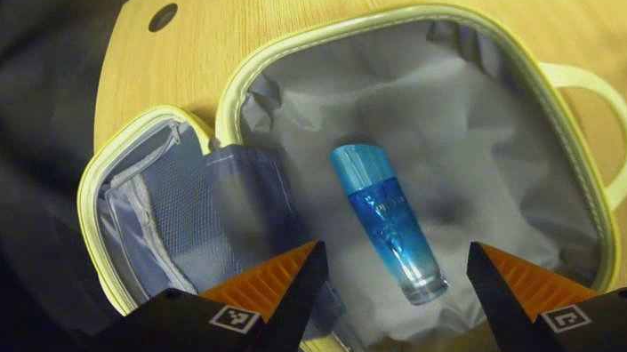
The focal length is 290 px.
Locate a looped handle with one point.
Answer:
(611, 130)

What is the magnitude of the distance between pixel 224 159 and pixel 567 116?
23.2cm

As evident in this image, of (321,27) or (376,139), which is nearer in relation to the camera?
(321,27)

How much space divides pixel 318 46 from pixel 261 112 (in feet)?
0.241

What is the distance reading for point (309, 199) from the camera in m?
0.234

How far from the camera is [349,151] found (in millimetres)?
198

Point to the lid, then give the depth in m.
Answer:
(171, 214), 0.245 m

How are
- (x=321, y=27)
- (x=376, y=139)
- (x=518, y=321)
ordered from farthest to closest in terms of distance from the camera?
(x=376, y=139) → (x=321, y=27) → (x=518, y=321)

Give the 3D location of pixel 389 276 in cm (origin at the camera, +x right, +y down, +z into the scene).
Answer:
(5.7, 9.8, 21.9)

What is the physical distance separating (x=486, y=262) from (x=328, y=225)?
135 millimetres

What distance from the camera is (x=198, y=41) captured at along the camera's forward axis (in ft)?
0.999

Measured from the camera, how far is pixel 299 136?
0.789 ft

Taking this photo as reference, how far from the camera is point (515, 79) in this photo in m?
0.156

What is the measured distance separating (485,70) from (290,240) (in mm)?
215

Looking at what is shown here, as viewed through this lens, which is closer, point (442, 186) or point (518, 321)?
point (518, 321)

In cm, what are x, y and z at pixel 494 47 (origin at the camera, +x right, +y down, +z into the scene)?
(12.9, -10.6, 15.6)

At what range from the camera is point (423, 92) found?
0.707 ft

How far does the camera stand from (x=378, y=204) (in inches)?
7.64

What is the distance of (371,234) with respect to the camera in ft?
0.658
